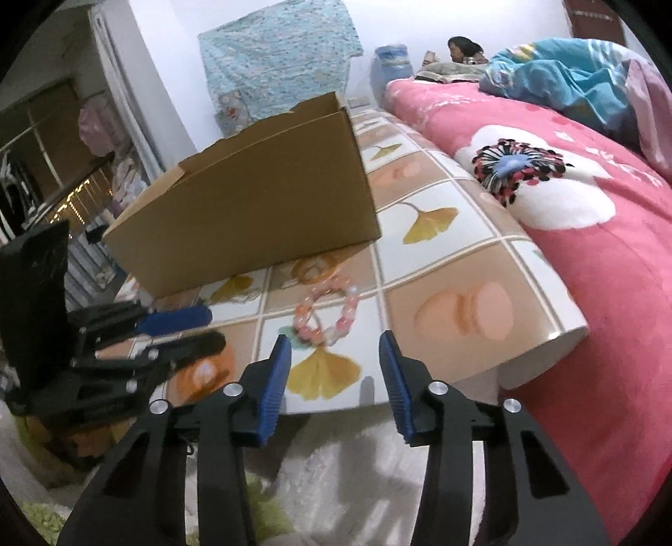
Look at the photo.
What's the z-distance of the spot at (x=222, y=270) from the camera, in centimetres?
25.0 centimetres
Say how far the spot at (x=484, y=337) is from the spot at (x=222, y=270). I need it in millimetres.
239 millimetres
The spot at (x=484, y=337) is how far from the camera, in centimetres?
11.9 centimetres
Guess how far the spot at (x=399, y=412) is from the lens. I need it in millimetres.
73 millimetres
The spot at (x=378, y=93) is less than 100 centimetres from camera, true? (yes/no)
No
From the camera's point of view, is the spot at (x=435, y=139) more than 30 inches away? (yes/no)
No
